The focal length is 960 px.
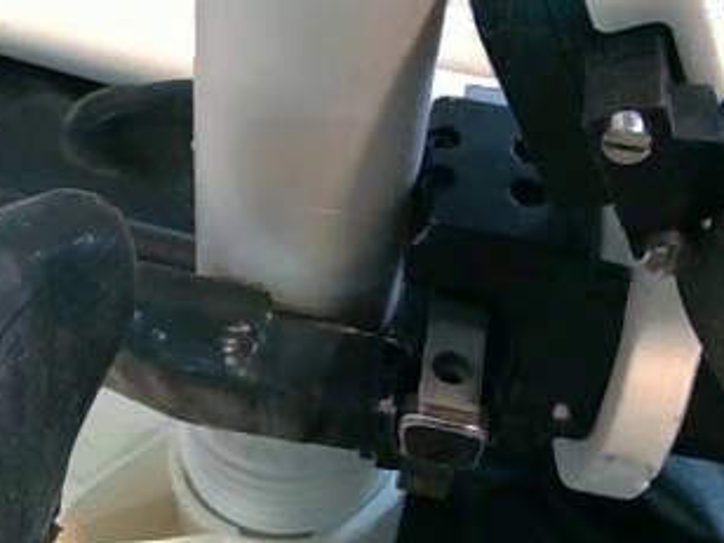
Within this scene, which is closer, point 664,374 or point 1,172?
point 664,374

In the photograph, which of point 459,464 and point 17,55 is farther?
point 17,55

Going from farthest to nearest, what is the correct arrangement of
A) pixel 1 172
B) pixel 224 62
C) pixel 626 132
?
pixel 1 172 → pixel 224 62 → pixel 626 132

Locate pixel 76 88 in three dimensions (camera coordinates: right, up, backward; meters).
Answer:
(-0.109, 0.070, -0.355)

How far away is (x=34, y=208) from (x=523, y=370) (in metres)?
0.093

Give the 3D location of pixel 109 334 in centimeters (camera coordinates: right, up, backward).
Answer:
(-2.4, -0.6, -9.3)

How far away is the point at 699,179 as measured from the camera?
0.101m

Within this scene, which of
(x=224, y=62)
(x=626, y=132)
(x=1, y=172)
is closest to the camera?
(x=626, y=132)

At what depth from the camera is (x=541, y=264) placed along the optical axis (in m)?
0.146

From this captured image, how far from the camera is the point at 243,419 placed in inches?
6.54

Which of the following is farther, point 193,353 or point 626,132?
point 193,353

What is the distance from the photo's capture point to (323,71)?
5.18 inches

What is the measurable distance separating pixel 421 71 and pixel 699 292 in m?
0.054

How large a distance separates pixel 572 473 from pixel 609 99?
77mm

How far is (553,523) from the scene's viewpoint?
0.794ft

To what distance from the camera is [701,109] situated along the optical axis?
0.330 feet

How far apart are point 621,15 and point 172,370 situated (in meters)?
0.095

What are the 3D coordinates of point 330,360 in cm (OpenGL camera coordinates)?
(-0.5, -1.5, -16.2)

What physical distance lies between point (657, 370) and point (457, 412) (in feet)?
0.100

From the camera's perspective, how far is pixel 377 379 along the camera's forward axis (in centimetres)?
16.1

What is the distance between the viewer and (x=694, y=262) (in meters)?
0.103

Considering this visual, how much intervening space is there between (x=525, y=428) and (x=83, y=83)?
25.7 cm

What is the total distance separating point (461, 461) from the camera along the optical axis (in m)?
0.154
